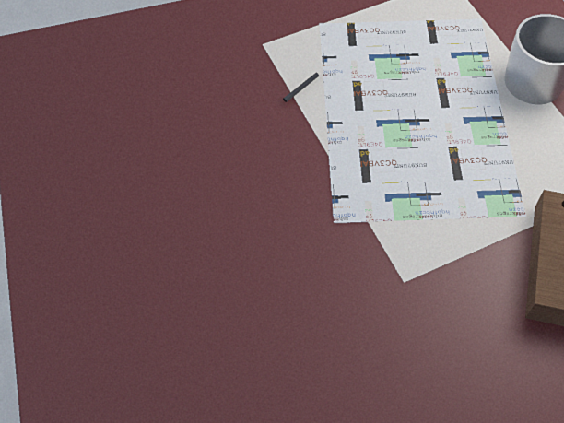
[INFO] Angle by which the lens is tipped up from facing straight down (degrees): 31
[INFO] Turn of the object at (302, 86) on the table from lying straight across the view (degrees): 45
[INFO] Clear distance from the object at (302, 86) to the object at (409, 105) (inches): 0.2
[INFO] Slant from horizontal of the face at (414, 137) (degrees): 0
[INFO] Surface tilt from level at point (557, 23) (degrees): 89
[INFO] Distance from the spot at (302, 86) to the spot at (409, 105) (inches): 5.1
